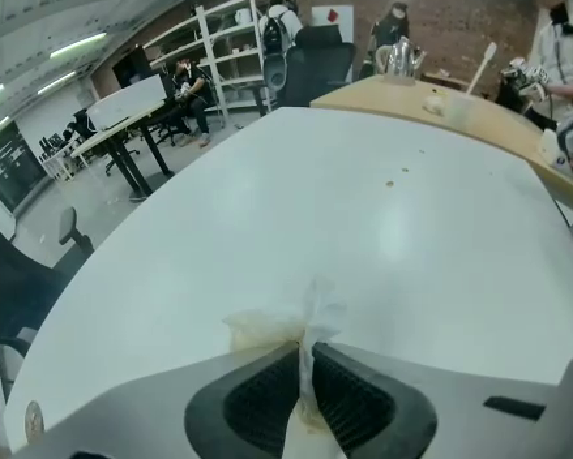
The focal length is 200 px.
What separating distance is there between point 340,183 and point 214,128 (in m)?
3.331

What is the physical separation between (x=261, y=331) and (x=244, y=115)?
372.7 cm

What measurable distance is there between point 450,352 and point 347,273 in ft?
0.300

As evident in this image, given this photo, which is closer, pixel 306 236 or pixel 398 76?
pixel 306 236

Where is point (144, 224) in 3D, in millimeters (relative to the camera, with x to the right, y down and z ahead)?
(-175, -9, 217)

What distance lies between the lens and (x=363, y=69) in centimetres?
215.7

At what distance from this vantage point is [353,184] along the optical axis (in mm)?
214

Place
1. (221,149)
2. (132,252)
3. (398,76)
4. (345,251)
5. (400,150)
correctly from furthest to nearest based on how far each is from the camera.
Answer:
(398,76), (221,149), (400,150), (132,252), (345,251)

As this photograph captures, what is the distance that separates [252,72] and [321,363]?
13.521 feet

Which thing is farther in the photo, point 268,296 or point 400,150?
point 400,150

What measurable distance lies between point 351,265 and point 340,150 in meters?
0.195

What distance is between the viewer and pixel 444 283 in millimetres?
120

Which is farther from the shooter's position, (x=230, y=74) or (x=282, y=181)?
(x=230, y=74)

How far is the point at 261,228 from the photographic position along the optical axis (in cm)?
18.4

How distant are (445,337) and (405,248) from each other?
3.00 inches

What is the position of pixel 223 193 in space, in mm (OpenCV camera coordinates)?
(-75, -44, 233)

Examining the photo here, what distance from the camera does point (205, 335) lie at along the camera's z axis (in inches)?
4.76

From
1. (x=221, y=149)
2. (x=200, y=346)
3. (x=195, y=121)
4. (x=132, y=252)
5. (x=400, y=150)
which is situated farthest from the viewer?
(x=195, y=121)

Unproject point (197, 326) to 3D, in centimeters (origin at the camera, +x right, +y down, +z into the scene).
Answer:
(-6.5, 6.9, 12.6)

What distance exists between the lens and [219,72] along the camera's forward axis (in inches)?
117.45

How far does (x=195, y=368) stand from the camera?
0.116 meters

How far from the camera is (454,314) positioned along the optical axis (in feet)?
0.337

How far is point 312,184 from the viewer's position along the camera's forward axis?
222 millimetres
